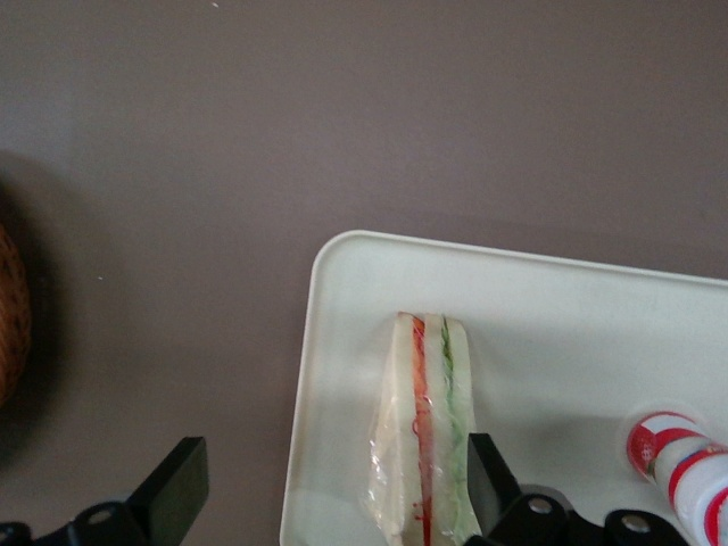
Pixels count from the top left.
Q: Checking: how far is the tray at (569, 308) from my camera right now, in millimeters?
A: About 299 millimeters from the camera.
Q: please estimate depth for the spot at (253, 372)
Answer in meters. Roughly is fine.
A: 0.33 meters.
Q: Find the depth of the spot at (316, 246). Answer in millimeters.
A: 321 millimeters.
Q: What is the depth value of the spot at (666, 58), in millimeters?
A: About 283 millimeters from the camera.
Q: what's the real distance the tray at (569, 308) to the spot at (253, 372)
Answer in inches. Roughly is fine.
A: ~9 inches
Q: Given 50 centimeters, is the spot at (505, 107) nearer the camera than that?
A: yes
